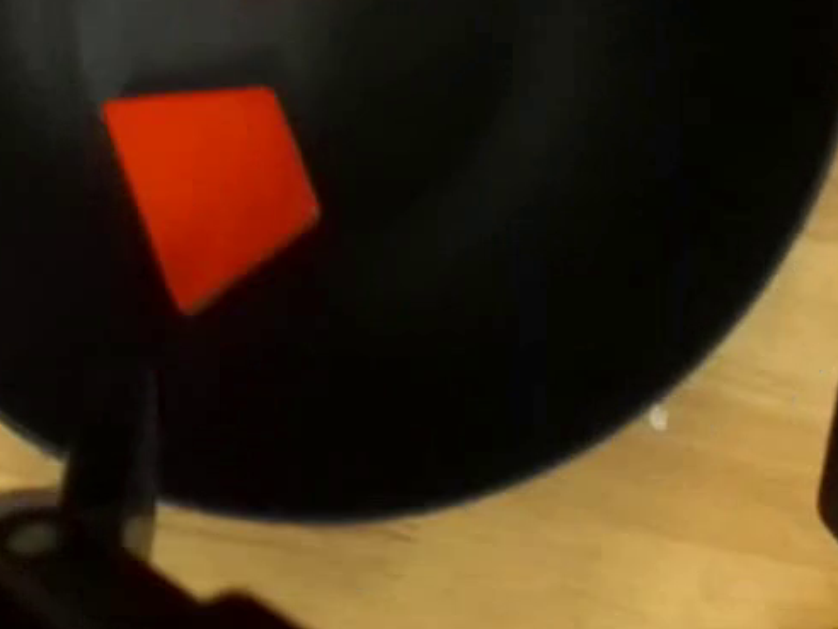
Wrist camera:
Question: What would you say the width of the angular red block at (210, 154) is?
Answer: 3.5 cm

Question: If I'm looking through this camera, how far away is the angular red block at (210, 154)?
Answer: 25.7 cm

